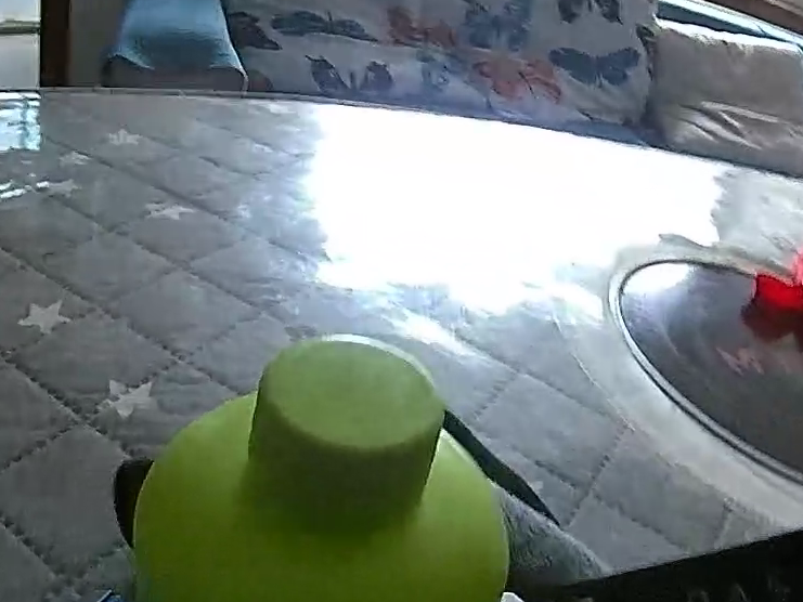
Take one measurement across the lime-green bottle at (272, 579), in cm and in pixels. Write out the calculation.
Actual size ≈ 5.4 cm
Endpoints: (138, 582), (504, 576)
Size in pixels = sqrt((504 - 138)^2 + (582 - 576)^2) = 366 px
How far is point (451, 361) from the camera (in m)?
0.351
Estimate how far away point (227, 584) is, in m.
0.109
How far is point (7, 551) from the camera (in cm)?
23.4
